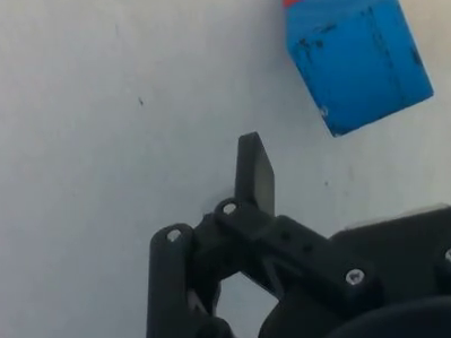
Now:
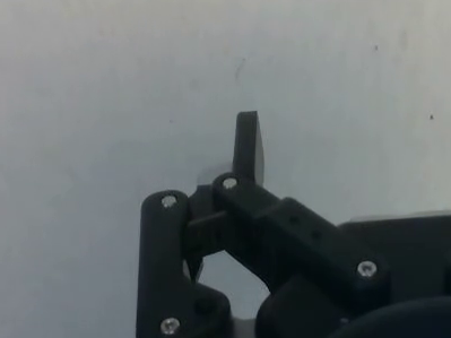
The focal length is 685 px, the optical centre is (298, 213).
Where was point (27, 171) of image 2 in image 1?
[25, 312]
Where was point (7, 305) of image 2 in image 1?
out of view
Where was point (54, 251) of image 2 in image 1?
out of view
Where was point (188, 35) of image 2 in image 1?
[153, 191]
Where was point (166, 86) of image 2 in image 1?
[139, 233]
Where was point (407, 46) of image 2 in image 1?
[353, 181]
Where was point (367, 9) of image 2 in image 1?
[312, 155]
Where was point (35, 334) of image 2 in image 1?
out of view
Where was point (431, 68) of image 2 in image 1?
[378, 196]
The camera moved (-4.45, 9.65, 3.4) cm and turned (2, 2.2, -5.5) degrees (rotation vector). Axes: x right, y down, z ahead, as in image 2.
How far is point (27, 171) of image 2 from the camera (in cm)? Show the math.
Match in image 1: (25, 312)
Lens distortion: small
Corrected for the turn = (25, 312) rotated by (-2, -2.2, 5.5) degrees = (-17, 310)
Shift in y = 310 - 171 = 139 px
Pixels from centre = 310 - 213 = 97 px
Depth = (focal length · move down - pixels from centre · move ahead) / shift = (685 · 9.65 - 97 · 3.4) / 139 = (6610.25 - 329.8) / 139 = 6280.45 / 139 = 45.2 cm
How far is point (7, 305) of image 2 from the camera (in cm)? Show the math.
Match in image 1: out of view, so can't triangulate
Depth ≈ 51.6 cm
